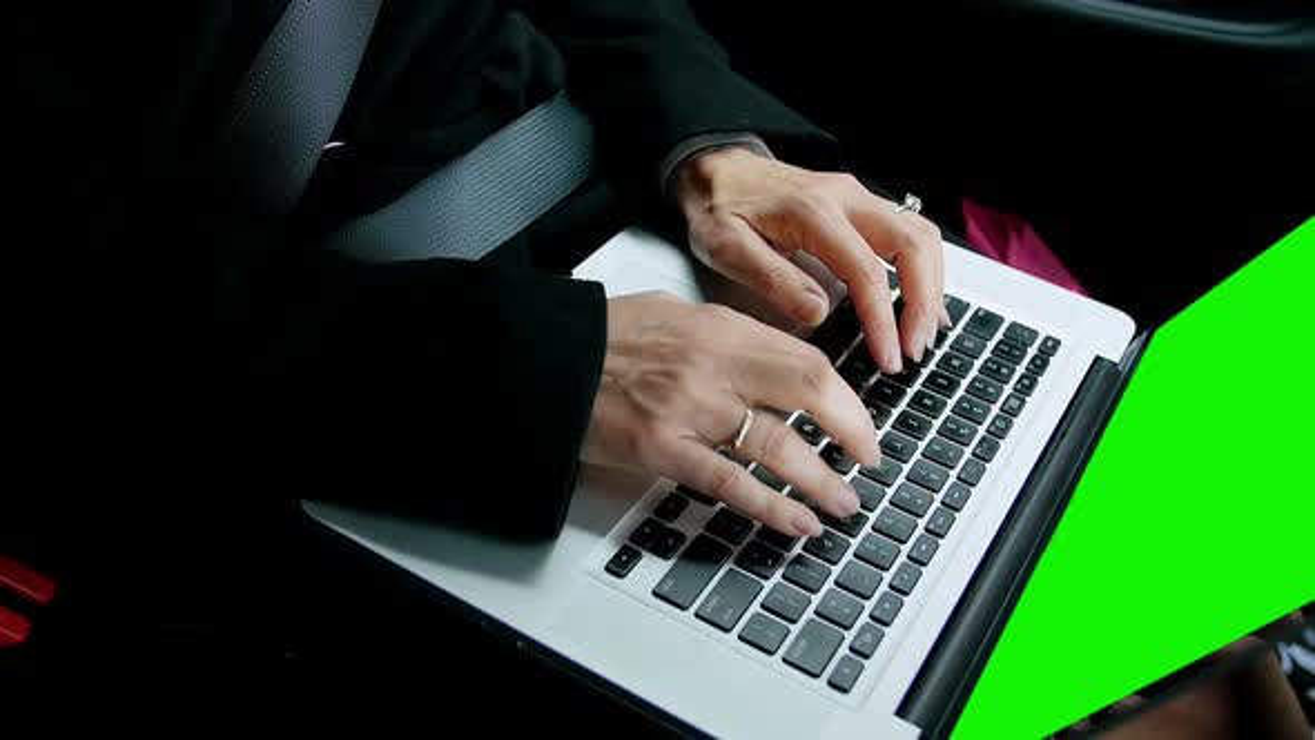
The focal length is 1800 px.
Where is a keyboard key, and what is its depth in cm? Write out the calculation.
Pixel: (692, 571)
Edge pixels: (665, 600), (718, 542)
Apparent size = sqrt((718 - 665)^2 + (600 - 542)^2) = 79 px
True size: about 4.2 cm
Depth = focal length * true size / apparent size = 1800 * 4.2 / 79 = 95.7 cm
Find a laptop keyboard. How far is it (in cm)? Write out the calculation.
Pixel: (892, 518)
Edge pixels: (714, 629), (1035, 330)
Apparent size = sqrt((1035 - 714)^2 + (629 - 330)^2) = 439 px
True size: about 24.3 cm
Depth = focal length * true size / apparent size = 1800 * 24.3 / 439 = 99.6 cm
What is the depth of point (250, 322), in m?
1.009
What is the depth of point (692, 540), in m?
0.981
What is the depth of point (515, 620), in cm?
93.4
